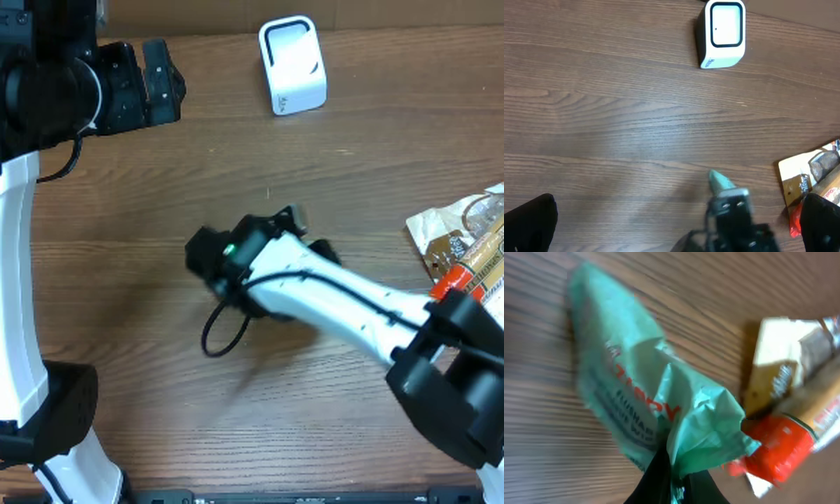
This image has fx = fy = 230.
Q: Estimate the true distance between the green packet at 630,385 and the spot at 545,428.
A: 7.5 cm.
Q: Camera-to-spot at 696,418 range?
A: 8.4 cm.
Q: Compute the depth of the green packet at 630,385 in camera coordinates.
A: 10.1 cm.
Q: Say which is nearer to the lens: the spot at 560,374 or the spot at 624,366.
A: The spot at 624,366.
